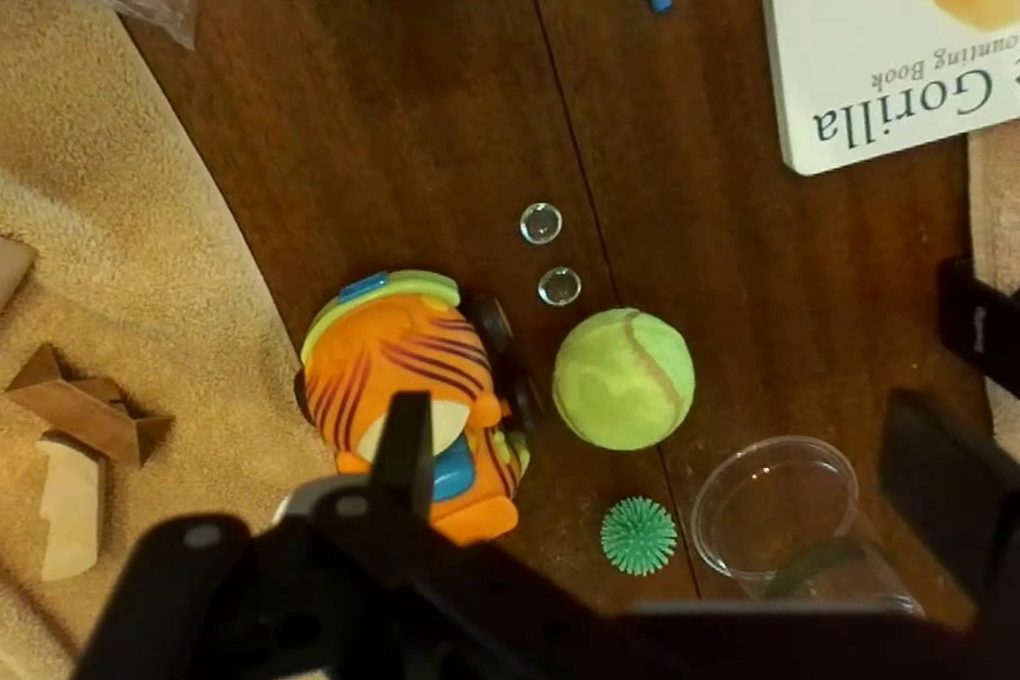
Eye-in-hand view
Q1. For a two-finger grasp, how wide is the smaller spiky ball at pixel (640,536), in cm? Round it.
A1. 4 centimetres.

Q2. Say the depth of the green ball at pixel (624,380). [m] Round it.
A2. 0.35 metres.

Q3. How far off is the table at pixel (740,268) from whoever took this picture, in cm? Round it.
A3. 40 centimetres.

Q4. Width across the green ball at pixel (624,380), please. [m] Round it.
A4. 0.06 metres.

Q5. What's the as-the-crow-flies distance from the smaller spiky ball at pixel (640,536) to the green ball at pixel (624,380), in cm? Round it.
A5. 11 centimetres.

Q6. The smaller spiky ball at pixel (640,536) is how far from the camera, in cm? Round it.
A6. 42 centimetres.

